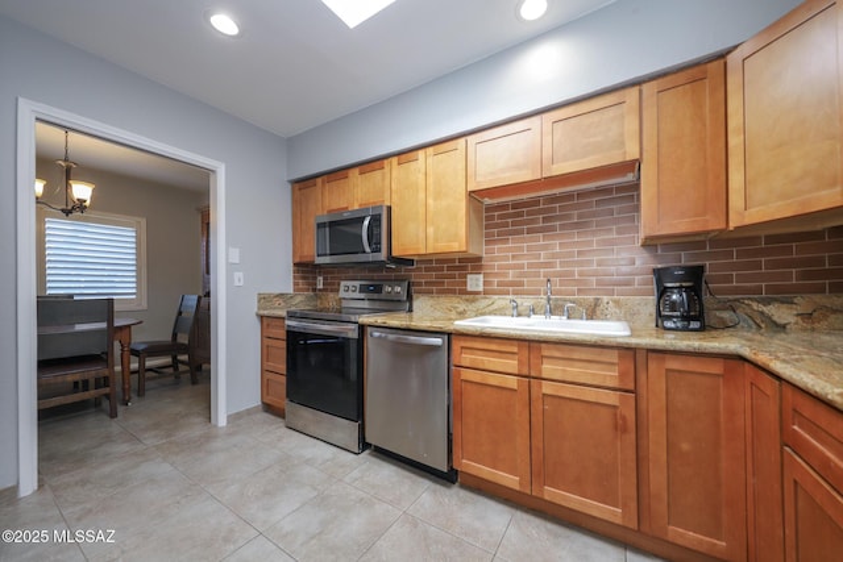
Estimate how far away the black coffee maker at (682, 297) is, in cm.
139.6
